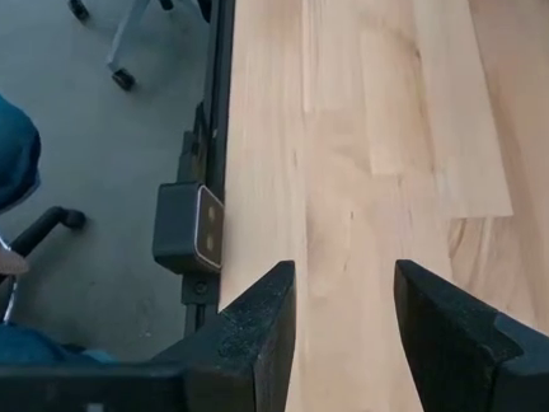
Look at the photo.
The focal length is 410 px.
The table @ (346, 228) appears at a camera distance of 27.0cm.
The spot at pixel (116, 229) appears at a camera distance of 117.2cm.
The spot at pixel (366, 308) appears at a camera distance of 25.1cm.
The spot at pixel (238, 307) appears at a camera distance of 7.7cm.
